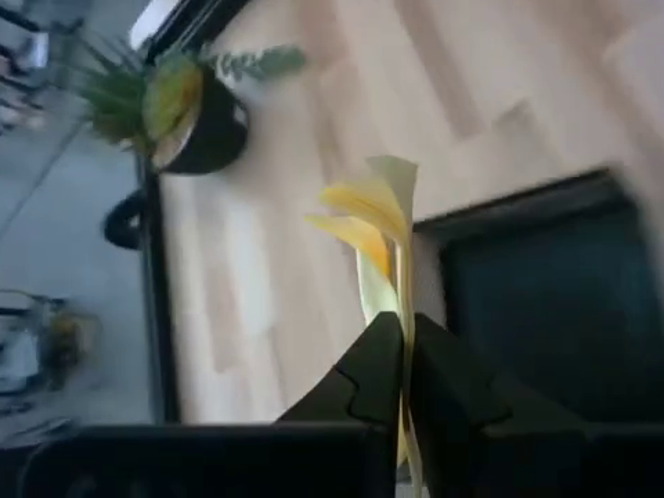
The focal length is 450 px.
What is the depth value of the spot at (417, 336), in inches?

3.5 inches

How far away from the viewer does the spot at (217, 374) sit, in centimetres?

38.2 centimetres

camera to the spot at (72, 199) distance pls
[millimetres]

2809 millimetres

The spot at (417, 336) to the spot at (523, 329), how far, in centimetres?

15.7 centimetres

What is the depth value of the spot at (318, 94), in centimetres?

36.1 centimetres

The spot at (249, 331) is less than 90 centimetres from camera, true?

Yes

